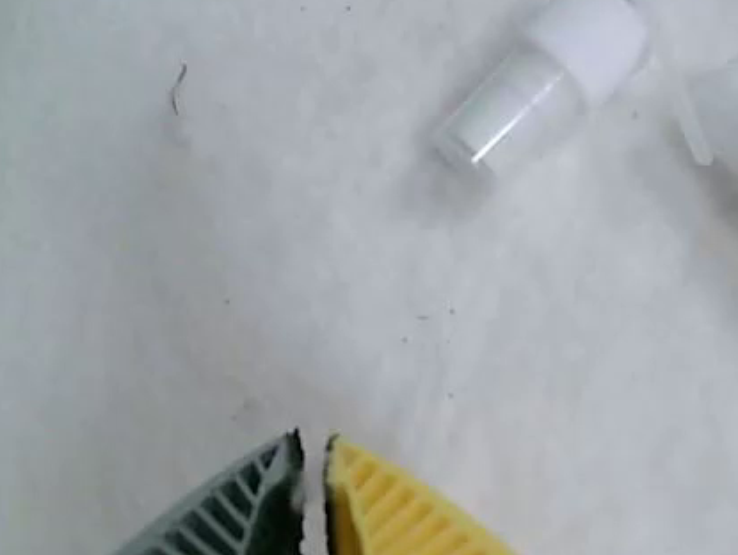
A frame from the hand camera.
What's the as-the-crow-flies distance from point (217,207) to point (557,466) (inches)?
3.8
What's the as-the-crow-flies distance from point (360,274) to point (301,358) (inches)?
0.9
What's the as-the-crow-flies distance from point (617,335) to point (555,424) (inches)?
0.9
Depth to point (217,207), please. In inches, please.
7.5
